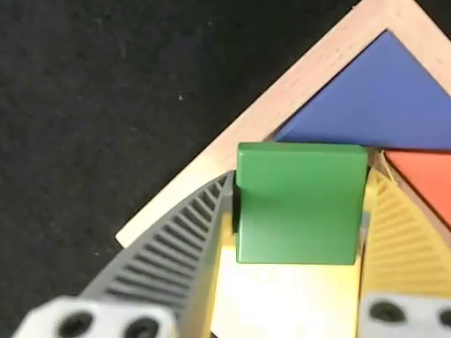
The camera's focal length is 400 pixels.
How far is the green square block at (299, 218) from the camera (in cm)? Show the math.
Real size: about 3.8 cm
Edge pixels: (299, 263), (301, 144)
Size in the image = sqrt((301 - 299)^2 + (263 - 144)^2) = 119 px
Depth = focal length * real size / size in the image = 400 * 3.8 / 119 = 12.8 cm
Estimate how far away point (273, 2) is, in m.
0.122
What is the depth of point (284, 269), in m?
0.139
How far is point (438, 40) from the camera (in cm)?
11.9
